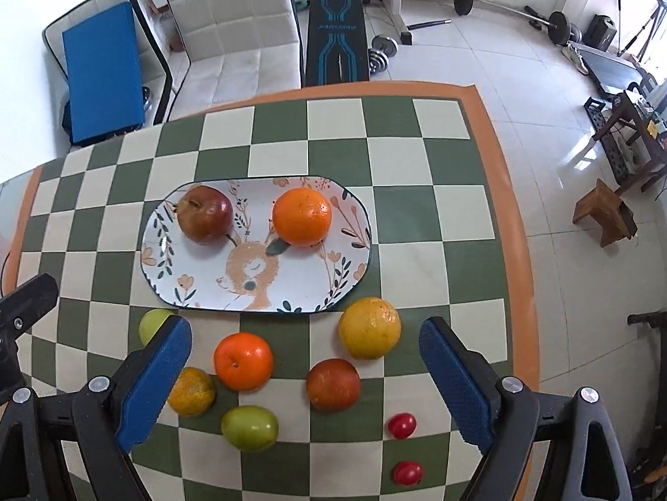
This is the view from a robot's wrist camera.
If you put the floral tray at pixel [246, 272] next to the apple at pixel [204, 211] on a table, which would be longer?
the floral tray
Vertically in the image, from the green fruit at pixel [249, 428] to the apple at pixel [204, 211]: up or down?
up
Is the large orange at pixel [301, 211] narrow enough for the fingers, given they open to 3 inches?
yes
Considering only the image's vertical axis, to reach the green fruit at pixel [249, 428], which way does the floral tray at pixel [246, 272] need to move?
down
